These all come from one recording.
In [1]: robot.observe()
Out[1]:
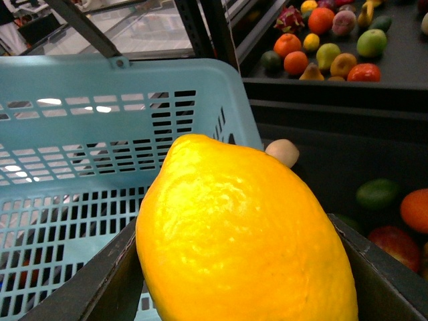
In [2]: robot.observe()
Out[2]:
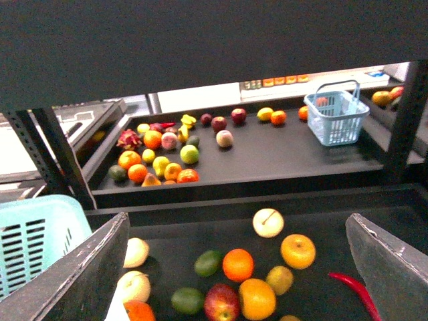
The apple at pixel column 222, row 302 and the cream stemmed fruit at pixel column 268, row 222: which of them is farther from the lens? I'd go with the cream stemmed fruit.
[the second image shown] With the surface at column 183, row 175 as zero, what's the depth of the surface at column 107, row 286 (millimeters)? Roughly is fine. Something like -1070 millimetres.
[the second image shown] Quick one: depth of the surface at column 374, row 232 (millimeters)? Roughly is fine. Roughly 86 millimetres.
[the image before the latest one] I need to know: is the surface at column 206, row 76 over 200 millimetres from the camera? Yes.
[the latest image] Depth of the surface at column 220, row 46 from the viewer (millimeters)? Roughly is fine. The depth is 286 millimetres.
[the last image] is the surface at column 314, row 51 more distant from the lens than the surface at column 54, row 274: Yes.
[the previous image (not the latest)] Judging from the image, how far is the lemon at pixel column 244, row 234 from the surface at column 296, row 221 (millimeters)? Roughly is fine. Close to 14 millimetres.
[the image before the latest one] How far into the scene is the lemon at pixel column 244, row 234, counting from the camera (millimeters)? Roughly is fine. Maybe 64 millimetres.
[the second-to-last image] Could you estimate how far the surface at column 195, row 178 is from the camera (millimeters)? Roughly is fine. I'd say 73 millimetres.
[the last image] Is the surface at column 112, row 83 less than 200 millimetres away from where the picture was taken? No.
